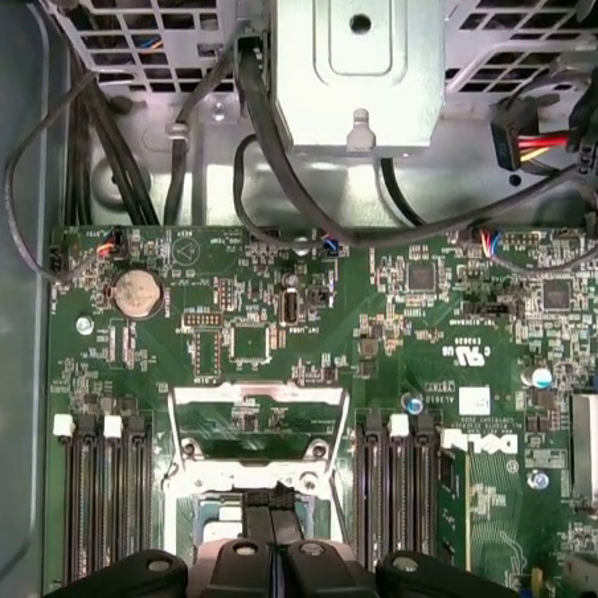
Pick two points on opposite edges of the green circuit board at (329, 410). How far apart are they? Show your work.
Actual size ≈ 22.5 cm
Edge pixels: (47, 407), (570, 413)
Size in pixels = √((570 - 47)² + (413 - 407)²) = 523 px
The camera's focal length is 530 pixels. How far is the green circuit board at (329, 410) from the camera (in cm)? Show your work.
Distance = focal length × actual size / size in pixels = 530 × 22.5 / 523 = 22.8 cm
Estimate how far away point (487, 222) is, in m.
0.234
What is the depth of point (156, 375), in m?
0.228
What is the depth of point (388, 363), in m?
0.225
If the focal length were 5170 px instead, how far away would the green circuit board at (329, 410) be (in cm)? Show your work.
Distance = focal length × actual size / size in pixels = 5170 × 22.5 / 523 = 222.4 cm
